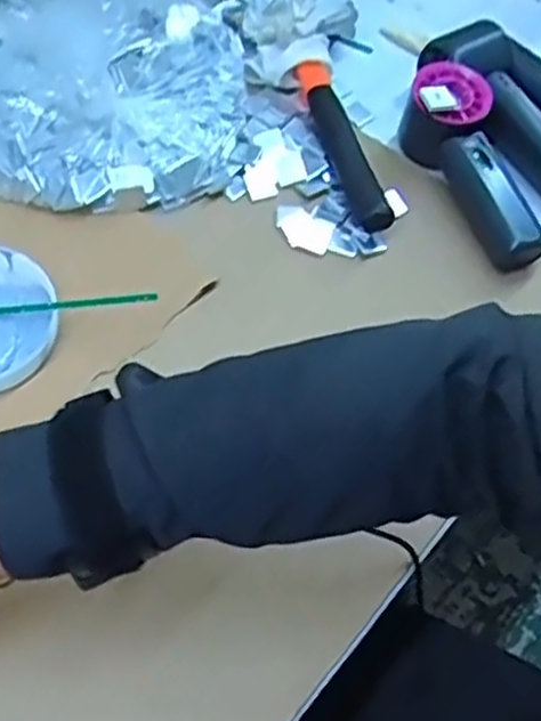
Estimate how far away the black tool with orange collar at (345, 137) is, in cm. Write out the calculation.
Edge pixels: (304, 61), (380, 231)
Actual size ≈ 13.4 cm
Size in the image = √((380 − 304)² + (231 − 61)²) = 186 px
Focal length ≈ 810 px
Distance from the camera = focal length × actual size / size in the image = 810 × 13.4 / 186 = 58.4 cm
